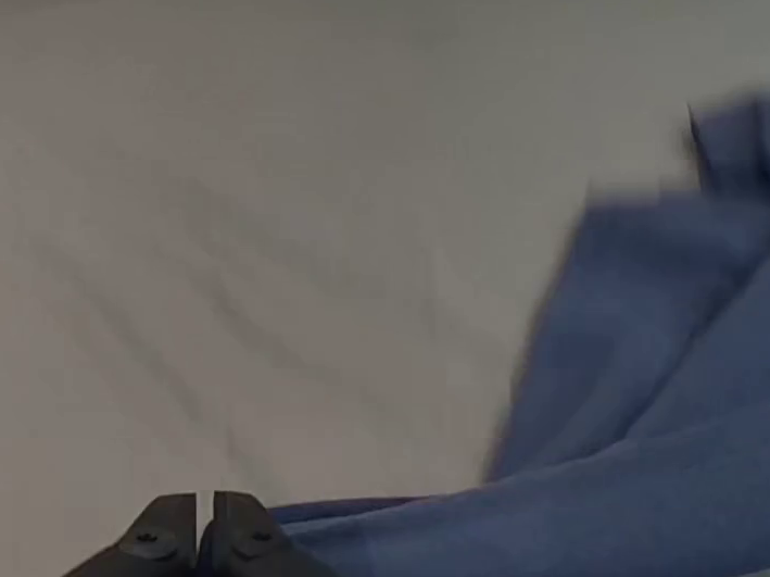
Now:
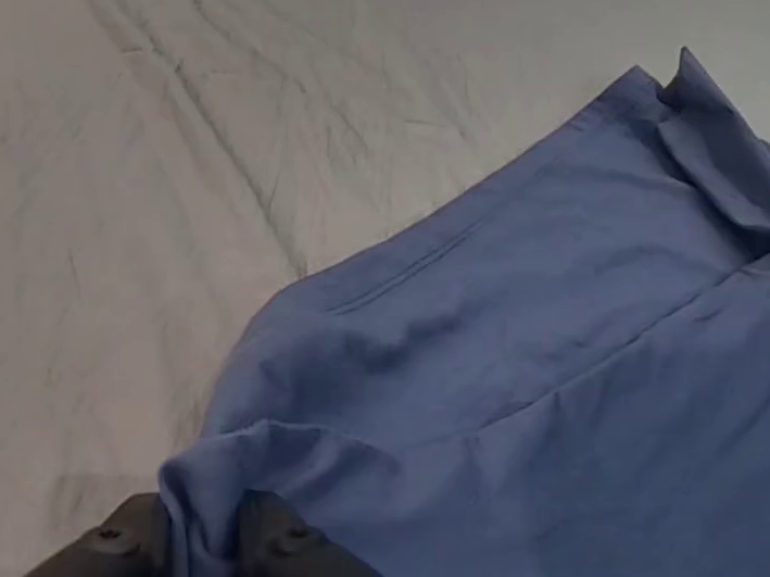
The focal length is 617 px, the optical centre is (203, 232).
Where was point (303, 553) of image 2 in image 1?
on the gripper
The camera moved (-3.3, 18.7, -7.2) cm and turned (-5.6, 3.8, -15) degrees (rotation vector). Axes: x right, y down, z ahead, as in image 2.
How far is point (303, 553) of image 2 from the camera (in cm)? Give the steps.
In image 1: it moves with the camera, so can't triangulate
Depth ~ 8.2 cm
